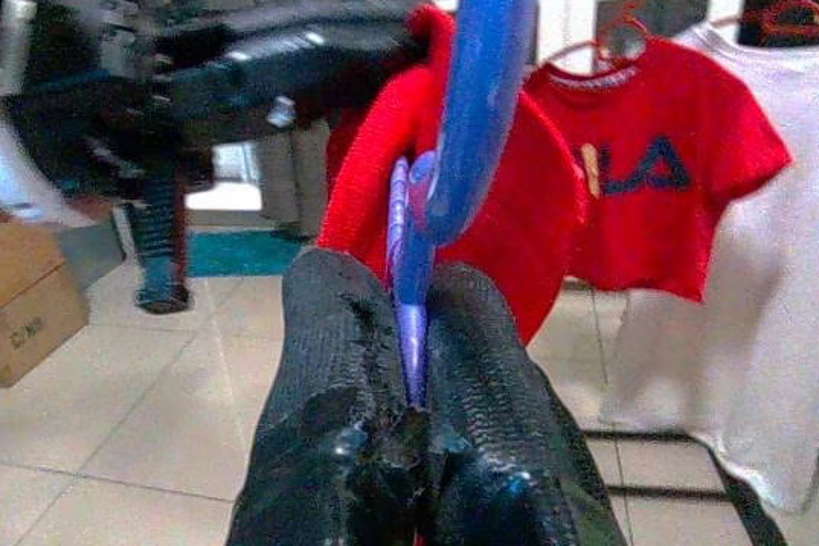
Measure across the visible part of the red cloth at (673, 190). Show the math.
Real size: about 34.5 cm
Endpoints: (641, 55), (700, 300)
Size in the image = sqrt((700 - 641)^2 + (300 - 55)^2) = 252 px
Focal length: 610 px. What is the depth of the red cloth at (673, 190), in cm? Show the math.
Depth = focal length * real size / size in the image = 610 * 34.5 / 252 = 83.5 cm
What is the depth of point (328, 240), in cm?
12.0
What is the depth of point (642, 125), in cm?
84.3
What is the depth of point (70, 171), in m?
0.168
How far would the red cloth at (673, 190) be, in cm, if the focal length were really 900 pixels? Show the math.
Depth = focal length * real size / size in the image = 900 * 34.5 / 252 = 123.2 cm
